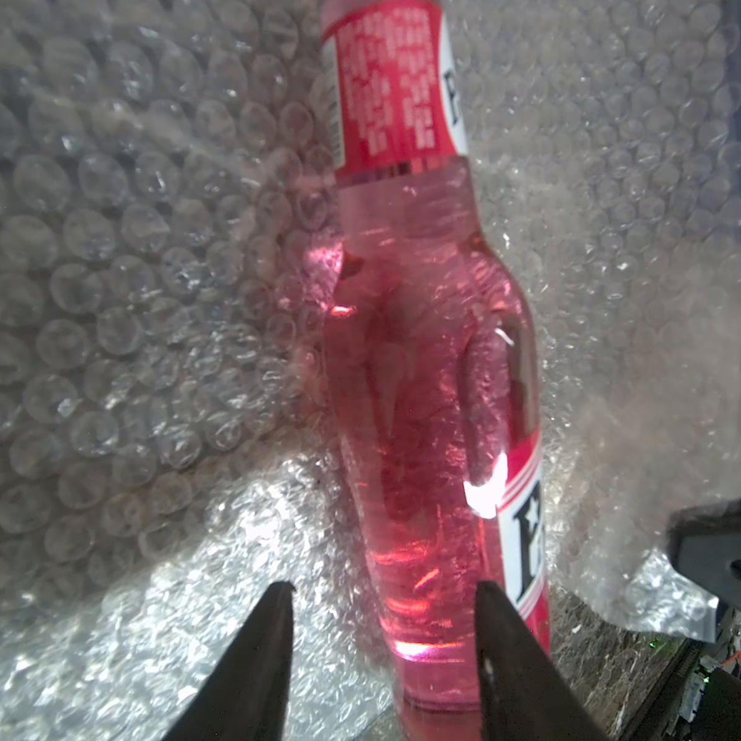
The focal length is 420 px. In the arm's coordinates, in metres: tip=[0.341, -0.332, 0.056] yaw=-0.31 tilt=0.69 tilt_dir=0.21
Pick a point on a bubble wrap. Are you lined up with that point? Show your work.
Bubble wrap: pixel (67, 472)
Going straight down, the gripper lands at: (305, 528)
Error right in the image ~ -0.056 m
Error up in the image ~ 0.030 m
Image right, in the arm's axes = (cos(yaw), sin(yaw)) = (cos(-0.31), sin(-0.31)) = (0.952, -0.305)
Image up, in the arm's axes = (-sin(yaw), cos(yaw)) = (0.305, 0.952)
Move = error right * image right + error up * image up = -0.056 * (0.952, -0.305) + 0.030 * (0.305, 0.952) = (-0.044, 0.046) m
Goal = tip + move = (0.341, -0.332) + (-0.044, 0.046) = (0.297, -0.286) m
Distance to move = sqrt((-0.044)**2 + 0.046**2) = 0.064 m
Lined up (within 0.02 m)? 0.064 >= 0.02, so no
